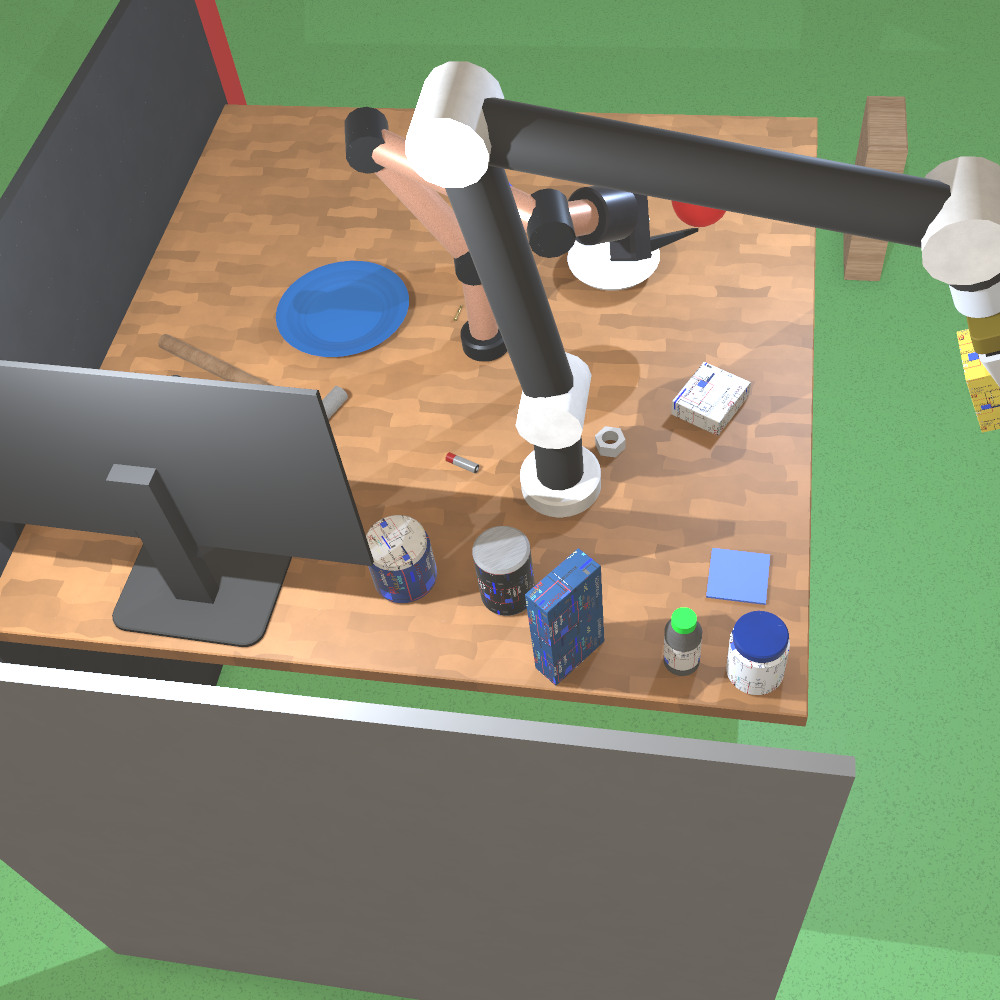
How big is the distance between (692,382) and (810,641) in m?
0.892

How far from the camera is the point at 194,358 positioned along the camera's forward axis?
189.4 cm

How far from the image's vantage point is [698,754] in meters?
1.114

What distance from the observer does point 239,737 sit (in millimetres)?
1251

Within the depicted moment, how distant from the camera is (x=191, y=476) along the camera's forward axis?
142.9 cm

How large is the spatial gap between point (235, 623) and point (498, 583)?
1.211ft

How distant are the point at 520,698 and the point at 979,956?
943 millimetres

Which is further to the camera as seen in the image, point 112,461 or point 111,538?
point 111,538

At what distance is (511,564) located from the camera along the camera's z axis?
150.3 centimetres

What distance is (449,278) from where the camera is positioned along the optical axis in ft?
6.493

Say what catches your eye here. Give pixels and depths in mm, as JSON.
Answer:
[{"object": "tile", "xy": [738, 576], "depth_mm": 1586}, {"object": "can", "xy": [503, 569], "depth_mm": 1500}]

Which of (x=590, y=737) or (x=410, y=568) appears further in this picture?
(x=410, y=568)

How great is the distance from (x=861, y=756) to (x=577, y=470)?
1016 millimetres

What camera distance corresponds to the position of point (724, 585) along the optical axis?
5.183 feet

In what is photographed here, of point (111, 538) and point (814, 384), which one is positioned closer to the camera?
point (111, 538)

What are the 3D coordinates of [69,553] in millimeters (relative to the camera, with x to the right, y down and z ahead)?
(-617, 77, 1716)

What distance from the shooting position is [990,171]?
1184mm

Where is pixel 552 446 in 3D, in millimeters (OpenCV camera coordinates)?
(68, -70, 1558)
